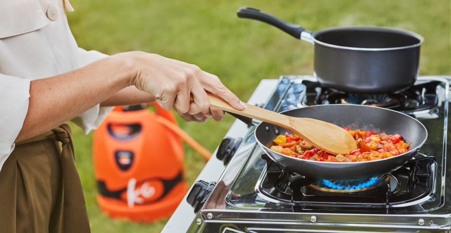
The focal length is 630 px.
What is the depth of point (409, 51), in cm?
102.3
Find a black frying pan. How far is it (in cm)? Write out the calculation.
Pixel: (352, 122)
Opposite edges: (260, 145), (427, 135)
Size in the image = √((427 − 260)² + (145 − 135)²) = 167 px
Actual size ≈ 24.5 cm
Distance from the camera = focal length × actual size / size in the image = 630 × 24.5 / 167 = 92.4 cm
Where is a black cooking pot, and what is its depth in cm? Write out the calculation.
Pixel: (355, 54)
Opposite edges: (238, 16), (416, 72)
Size in the image = √((416 − 238)² + (72 − 16)²) = 187 px
Actual size ≈ 31.1 cm
Distance from the camera = focal length × actual size / size in the image = 630 × 31.1 / 187 = 104.8 cm
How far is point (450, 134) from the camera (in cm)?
94.4
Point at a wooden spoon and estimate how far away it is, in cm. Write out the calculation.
Pixel: (297, 126)
Opposite edges: (208, 96), (355, 146)
Size in the image = √((355 − 208)² + (146 − 96)²) = 155 px
Actual size ≈ 22.3 cm
Distance from the camera = focal length × actual size / size in the image = 630 × 22.3 / 155 = 90.6 cm
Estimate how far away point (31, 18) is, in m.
0.87
